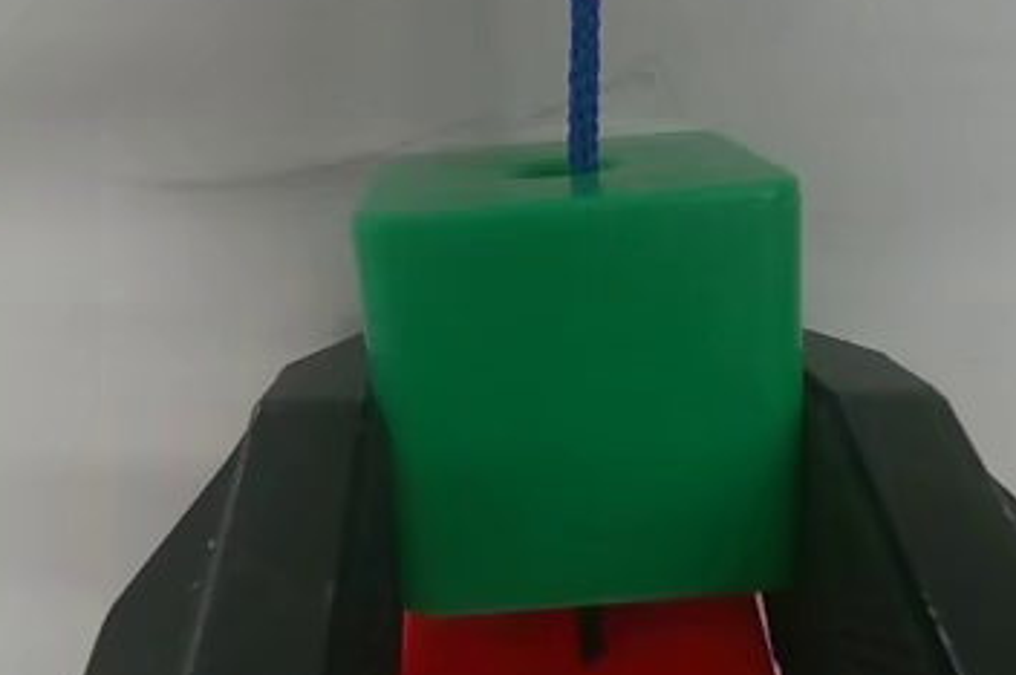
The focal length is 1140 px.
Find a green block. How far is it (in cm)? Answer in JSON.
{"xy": [581, 344], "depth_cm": 7.4}
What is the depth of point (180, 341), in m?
0.12
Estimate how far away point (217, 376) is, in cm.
11.6
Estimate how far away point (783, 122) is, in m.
0.10
